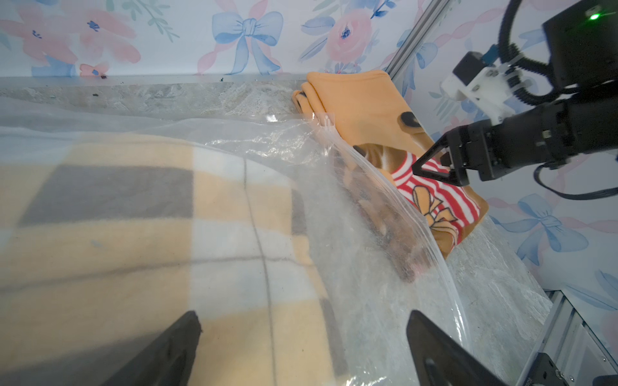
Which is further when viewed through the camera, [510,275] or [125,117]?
[510,275]

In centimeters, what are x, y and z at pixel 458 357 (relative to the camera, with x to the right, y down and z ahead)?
(4.7, 4.7, 6.7)

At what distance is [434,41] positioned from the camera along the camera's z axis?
24.77 inches

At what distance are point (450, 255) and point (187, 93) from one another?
0.60m

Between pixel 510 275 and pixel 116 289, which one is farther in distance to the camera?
pixel 510 275

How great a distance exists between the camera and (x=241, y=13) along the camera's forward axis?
394mm

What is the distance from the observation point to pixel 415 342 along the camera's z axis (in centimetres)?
8.8

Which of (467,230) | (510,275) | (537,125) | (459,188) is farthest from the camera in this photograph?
(510,275)

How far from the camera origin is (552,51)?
204mm

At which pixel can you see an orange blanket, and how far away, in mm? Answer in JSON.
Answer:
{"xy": [367, 100], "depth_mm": 513}

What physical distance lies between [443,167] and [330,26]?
0.40 metres

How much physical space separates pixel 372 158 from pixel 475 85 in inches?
7.47

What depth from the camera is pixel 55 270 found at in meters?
0.12

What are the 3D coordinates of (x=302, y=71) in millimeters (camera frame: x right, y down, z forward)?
(-6, -305, 565)

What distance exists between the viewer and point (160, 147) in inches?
8.35

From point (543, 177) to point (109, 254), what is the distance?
78.7 cm

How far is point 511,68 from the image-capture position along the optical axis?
245 millimetres

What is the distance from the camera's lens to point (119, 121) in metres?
0.32
